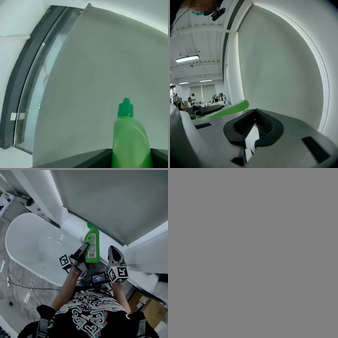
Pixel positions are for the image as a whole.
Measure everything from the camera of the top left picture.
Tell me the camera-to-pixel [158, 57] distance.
0.267 m

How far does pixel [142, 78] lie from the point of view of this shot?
0.259 m

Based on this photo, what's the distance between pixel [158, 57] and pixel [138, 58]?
0.076 m

